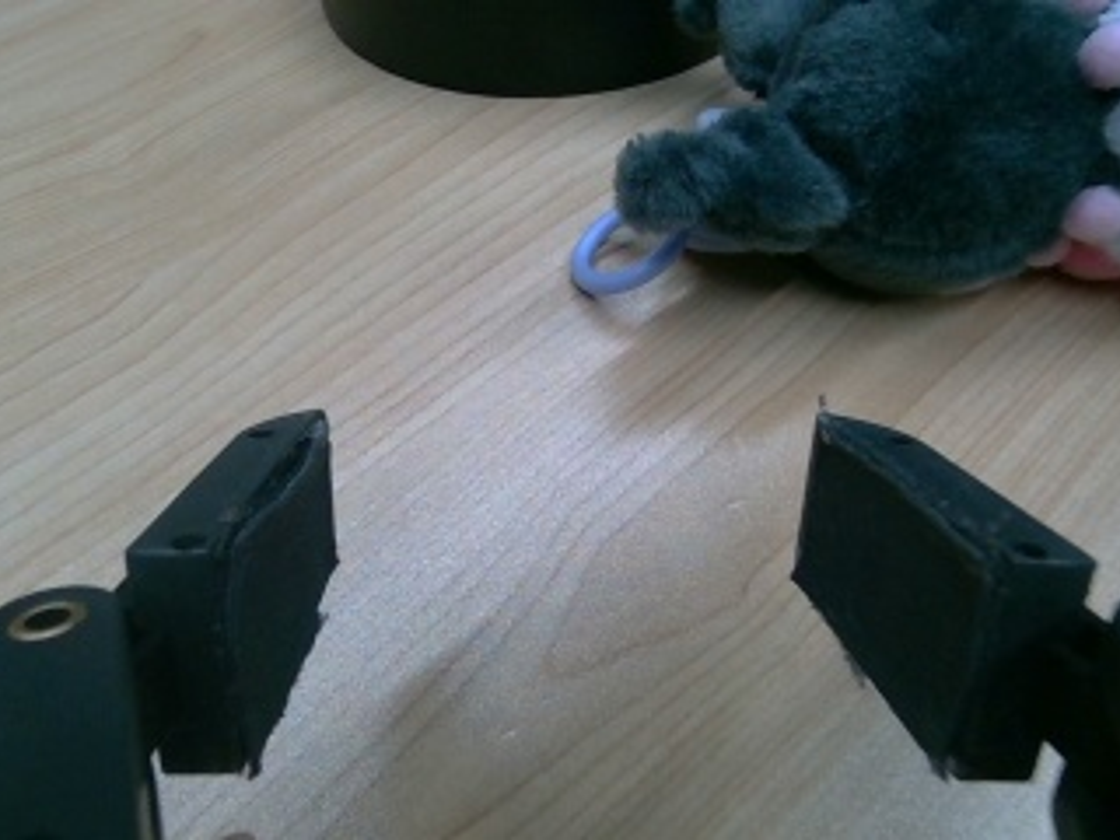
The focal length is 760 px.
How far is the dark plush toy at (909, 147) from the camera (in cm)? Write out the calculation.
Real span ~ 8.2 cm
Edge pixels: (628, 147), (1104, 147)
Span in the image = 1104 - 628 = 476 px
Depth = focal length * real span / span in the image = 760 * 8.2 / 476 = 13.1 cm
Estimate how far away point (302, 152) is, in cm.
20.2
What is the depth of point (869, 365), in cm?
15.0
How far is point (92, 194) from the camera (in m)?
0.20
